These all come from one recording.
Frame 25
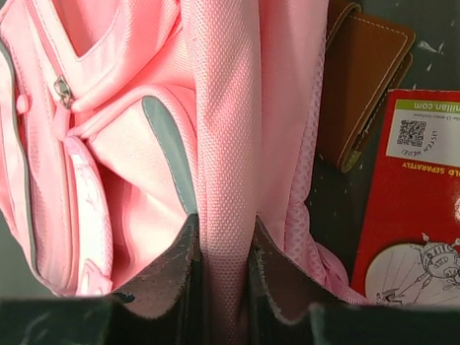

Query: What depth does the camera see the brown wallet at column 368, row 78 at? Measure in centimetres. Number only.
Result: 20.0
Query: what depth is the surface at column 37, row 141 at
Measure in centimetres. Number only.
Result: 28.1
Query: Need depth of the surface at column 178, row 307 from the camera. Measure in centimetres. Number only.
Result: 7.0
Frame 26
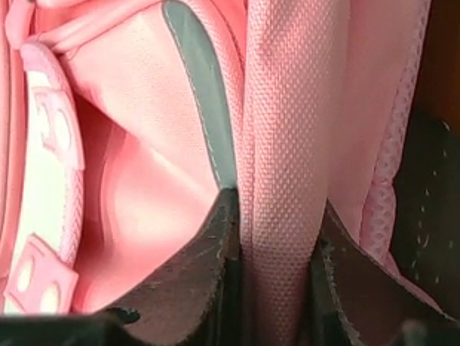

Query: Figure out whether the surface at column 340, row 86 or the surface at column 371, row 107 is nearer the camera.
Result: surface at column 340, row 86
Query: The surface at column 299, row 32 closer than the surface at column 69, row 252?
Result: Yes.
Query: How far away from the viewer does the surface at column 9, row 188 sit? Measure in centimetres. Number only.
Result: 28.0
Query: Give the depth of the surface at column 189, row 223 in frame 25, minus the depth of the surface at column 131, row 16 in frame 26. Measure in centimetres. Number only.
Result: -4.6
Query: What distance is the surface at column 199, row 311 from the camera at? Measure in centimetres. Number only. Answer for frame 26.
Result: 7.7
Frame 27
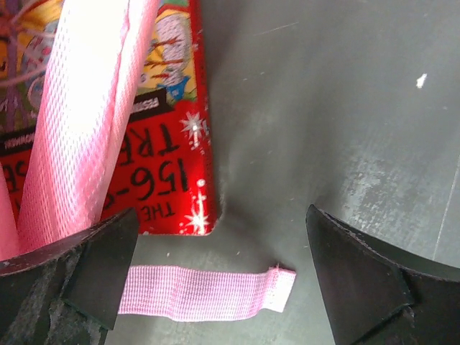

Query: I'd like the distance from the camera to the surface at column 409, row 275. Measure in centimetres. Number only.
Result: 6.7
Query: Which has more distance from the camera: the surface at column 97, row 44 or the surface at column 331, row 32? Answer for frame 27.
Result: surface at column 331, row 32
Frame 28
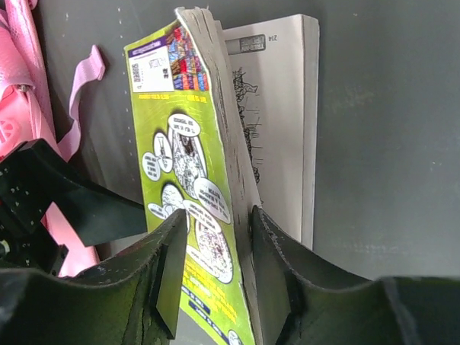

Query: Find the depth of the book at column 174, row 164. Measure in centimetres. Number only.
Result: 17.8
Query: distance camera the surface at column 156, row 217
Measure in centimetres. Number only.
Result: 21.6
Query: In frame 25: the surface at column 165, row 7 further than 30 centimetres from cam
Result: No.
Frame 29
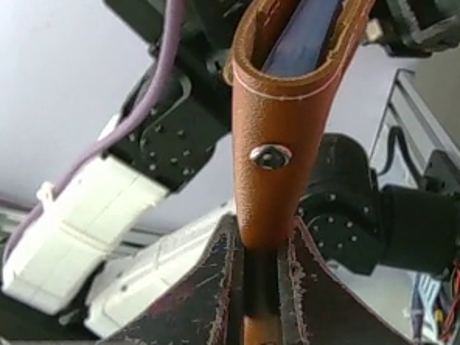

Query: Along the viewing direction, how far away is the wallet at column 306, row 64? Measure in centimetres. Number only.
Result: 9.2
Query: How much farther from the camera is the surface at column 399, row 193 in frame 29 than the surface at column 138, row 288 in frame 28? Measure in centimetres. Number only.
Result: 38.6
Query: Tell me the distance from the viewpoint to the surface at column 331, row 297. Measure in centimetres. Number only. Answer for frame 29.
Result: 9.5
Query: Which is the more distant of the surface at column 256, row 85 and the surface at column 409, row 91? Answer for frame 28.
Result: surface at column 256, row 85
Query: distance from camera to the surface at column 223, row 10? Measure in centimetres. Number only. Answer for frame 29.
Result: 33.4
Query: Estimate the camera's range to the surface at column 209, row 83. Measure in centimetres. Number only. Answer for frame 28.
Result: 13.7
